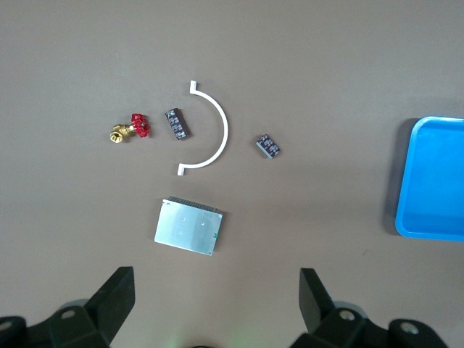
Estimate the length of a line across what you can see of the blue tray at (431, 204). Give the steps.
Physical size ~ 26.2 cm
Opposite edges: (429, 117), (429, 238)
Apparent size = 238 - 117 = 121 px
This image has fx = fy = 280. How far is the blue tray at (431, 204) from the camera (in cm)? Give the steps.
Depth = focal length * physical size / apparent size = 280 * 26.2 / 121 = 60.6 cm
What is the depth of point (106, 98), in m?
0.594
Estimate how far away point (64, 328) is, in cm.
9.6
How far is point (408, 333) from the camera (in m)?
0.093
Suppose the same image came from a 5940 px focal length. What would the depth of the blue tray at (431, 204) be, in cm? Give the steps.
Depth = focal length * physical size / apparent size = 5940 * 26.2 / 121 = 1286.2 cm
